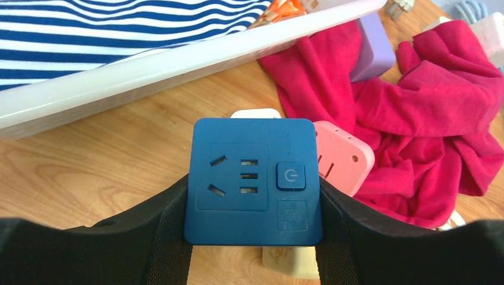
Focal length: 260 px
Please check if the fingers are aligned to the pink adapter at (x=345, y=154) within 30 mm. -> Nope
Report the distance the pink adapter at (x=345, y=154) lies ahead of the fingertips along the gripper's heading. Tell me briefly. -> That'd be 47 mm.
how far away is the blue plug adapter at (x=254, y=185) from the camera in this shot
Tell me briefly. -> 112 mm, roughly.
